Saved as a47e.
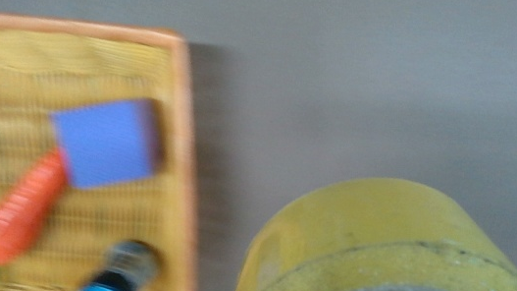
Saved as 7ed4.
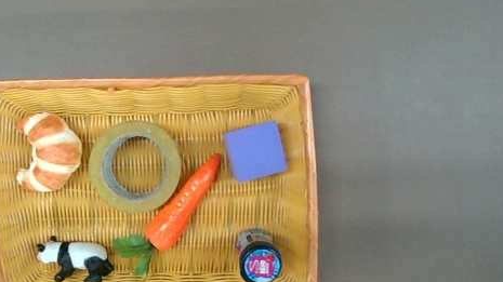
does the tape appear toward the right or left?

left

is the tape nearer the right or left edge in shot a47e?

right

